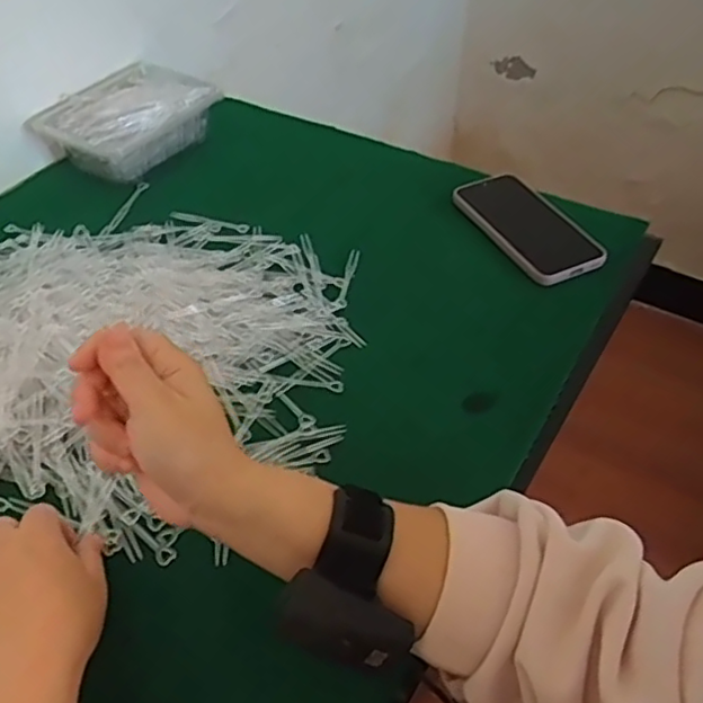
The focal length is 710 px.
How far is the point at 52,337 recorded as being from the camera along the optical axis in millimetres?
556

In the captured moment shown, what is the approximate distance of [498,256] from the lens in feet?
2.187

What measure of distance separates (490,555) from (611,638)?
0.232 feet

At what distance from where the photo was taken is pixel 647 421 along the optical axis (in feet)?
4.742

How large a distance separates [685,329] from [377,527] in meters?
1.430

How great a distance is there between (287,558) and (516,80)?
4.814ft

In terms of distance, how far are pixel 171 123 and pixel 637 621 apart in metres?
0.639

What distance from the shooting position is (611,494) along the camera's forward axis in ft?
4.389

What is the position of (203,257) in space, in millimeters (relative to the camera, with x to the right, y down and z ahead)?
(-135, -85, 649)

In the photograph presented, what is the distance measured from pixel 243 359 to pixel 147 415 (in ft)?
0.661

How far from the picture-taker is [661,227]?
186.2cm

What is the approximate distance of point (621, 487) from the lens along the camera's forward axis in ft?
4.376

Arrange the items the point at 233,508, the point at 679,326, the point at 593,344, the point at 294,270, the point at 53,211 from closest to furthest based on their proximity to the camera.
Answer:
1. the point at 233,508
2. the point at 593,344
3. the point at 294,270
4. the point at 53,211
5. the point at 679,326

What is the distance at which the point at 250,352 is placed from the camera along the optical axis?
0.570 m

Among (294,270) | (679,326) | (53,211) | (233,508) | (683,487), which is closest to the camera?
(233,508)

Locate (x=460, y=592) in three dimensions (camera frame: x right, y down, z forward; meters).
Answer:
(0.058, 0.129, 0.383)

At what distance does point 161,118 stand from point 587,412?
1080 mm

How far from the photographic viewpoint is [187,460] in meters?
0.364

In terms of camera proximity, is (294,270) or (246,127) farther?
(246,127)

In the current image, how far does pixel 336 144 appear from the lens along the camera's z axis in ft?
2.657

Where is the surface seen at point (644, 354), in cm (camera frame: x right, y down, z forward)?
(63.6, 0.6, 154.8)

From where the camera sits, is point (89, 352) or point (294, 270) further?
point (294, 270)

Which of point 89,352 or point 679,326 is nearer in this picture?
point 89,352
